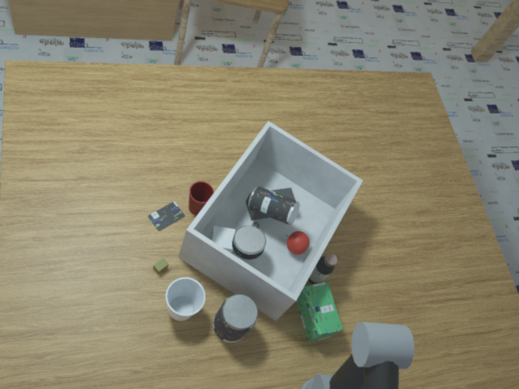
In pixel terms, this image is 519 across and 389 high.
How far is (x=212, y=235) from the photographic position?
1408mm

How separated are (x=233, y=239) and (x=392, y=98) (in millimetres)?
846

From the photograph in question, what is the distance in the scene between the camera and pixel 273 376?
1321 millimetres

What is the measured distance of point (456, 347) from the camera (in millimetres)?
1479

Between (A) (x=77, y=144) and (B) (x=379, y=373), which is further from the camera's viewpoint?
(A) (x=77, y=144)

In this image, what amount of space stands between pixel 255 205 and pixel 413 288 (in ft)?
1.694

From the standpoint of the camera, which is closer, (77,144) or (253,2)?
(77,144)

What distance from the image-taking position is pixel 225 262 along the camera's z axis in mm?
1282

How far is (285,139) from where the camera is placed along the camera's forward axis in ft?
4.836

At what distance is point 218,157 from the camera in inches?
62.17

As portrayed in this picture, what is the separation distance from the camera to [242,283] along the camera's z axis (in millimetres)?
1323

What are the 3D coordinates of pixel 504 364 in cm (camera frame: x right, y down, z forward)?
(67.2, 46.5, 149.0)

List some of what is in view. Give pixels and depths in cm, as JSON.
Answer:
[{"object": "jar", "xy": [235, 318], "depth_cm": 124.1}, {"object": "bottle", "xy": [323, 268], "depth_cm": 138.2}]

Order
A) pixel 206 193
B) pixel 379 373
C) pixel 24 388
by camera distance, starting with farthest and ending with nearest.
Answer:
pixel 206 193 → pixel 24 388 → pixel 379 373

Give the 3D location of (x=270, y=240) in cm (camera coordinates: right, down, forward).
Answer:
(3.0, 12.5, 149.0)

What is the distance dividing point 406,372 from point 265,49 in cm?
155.3

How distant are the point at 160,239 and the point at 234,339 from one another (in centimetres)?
32.4

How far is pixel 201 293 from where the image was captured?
4.234ft
